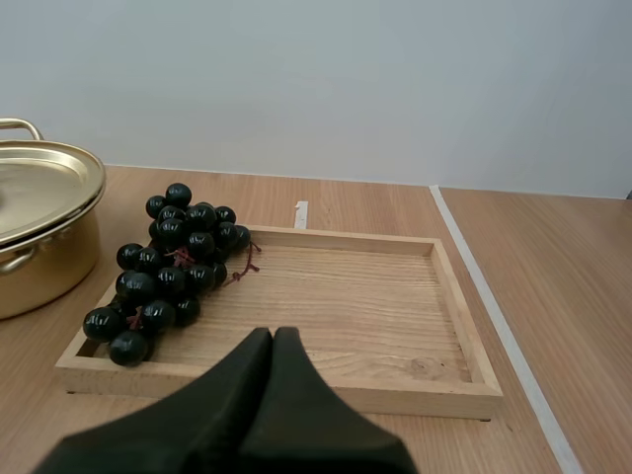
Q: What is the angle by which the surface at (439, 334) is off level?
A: 1 deg
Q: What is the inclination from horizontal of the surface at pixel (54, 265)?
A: 79 deg
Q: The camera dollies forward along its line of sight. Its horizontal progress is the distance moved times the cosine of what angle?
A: 35 deg
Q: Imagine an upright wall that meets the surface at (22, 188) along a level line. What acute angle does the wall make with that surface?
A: 76 deg
